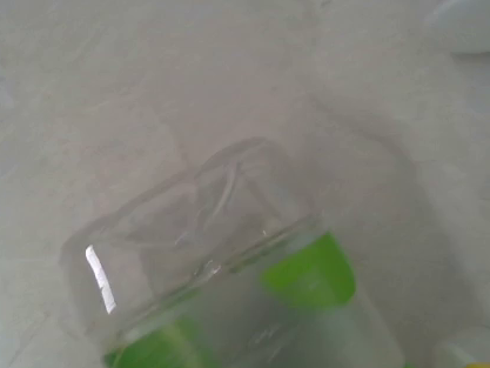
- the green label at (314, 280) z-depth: 0.09 m.
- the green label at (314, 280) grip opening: 0.01 m.
